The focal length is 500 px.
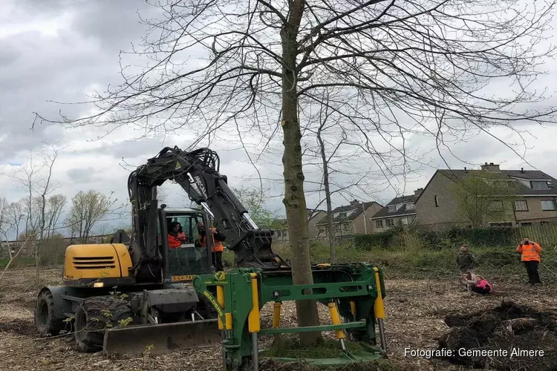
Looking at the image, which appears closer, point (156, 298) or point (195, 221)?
point (156, 298)

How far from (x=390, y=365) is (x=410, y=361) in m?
1.27

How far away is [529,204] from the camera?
48.1 meters

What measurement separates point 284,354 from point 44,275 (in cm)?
2291

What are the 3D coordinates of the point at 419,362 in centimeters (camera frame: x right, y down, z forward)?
(168, 211, 596)

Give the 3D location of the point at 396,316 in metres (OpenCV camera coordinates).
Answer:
(2.37, 2.64, 10.11)

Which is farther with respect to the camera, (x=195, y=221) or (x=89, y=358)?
(x=195, y=221)

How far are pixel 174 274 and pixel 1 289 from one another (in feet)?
49.2

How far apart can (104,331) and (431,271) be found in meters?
15.7

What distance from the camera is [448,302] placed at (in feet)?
39.5

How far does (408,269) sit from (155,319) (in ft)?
51.8

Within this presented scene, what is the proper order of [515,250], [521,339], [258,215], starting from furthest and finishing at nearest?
[258,215]
[515,250]
[521,339]

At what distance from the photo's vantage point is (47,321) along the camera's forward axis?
9.62m

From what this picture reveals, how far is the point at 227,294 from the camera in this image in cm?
512

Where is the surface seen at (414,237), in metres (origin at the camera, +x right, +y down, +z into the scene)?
(6.98, 2.68, 25.69)

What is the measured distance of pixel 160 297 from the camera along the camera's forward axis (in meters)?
8.30

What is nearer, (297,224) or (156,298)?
(297,224)

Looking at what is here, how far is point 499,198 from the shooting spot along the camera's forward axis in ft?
124

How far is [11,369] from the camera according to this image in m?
6.93

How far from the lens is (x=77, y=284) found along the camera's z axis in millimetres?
9438

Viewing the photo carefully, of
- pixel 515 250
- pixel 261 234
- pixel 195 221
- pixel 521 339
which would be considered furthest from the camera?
pixel 515 250

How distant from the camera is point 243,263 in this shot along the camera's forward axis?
7.50 meters

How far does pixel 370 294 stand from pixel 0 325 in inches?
366
